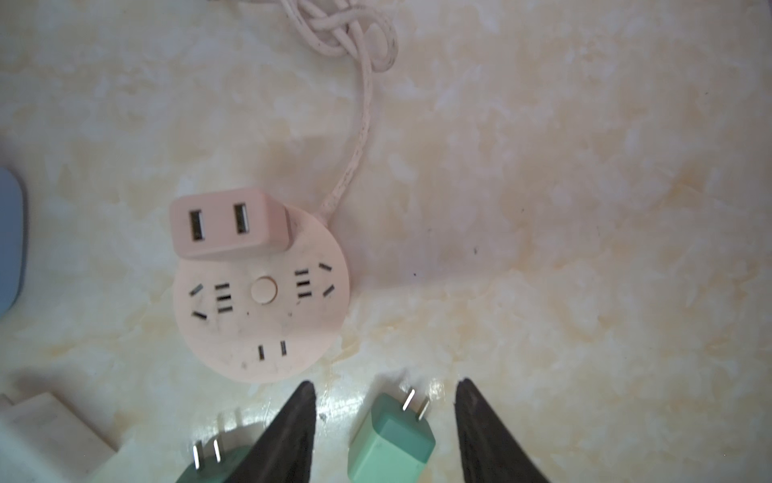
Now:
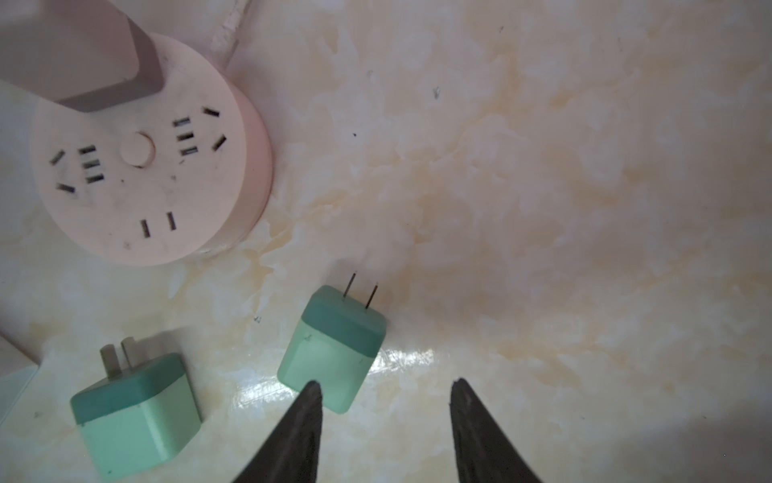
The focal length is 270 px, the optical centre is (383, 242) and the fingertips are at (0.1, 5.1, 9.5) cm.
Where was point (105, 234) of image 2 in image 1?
[226, 355]
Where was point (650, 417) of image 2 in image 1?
out of view
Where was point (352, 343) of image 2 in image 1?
[411, 451]
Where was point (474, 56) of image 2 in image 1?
[503, 227]
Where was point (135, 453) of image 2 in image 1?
out of view
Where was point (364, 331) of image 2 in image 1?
[420, 441]
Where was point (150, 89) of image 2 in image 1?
[281, 247]
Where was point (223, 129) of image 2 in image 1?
[333, 280]
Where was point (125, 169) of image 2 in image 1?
[251, 304]
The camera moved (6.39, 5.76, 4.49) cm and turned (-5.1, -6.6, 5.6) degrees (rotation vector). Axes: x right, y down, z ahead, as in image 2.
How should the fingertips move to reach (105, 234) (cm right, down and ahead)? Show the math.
Same point in image 1: (226, 355)
Lens distortion: small
Without the rotation = (226, 355) rotated by (5.1, 6.6, -5.6) degrees = (279, 334)
Shift in x = 279 - 105 = 174 px
Pixels from centre = 279 - 383 = -104 px
Depth = (focal length * move right - pixels from centre * move ahead) / shift = (270 * 6.39 - (-104) * 4.49) / 174 = (1725.3 - (-466.96)) / 174 = 2192.26 / 174 = 12.6 cm
Right of the camera = (x - centre x) * depth / focal length = (105 - 383) * 12.6 / 270 = -13.0 cm
Down from the camera = (y - centre y) * depth / focal length = (234 - 242) * 12.6 / 270 = -0.4 cm
From the fingertips = (right, down, depth) - fingertips = (-13.0, -0.4, 12.6) - (0.1, 5.1, 9.5) = (-13.1, -5.5, 3.1) cm
Between the fingers? no
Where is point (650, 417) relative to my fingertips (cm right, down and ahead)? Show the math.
Same point in image 1: out of view, so can't triangulate
Depth: about 15.8 cm
Right of the camera: about 15.7 cm
Down from the camera: about 9.5 cm
From the fingertips = (right, down, depth) - fingertips = (15.7, 9.5, 15.8) - (0.1, 5.1, 9.5) = (15.6, 4.4, 6.3) cm
Between the fingers? no
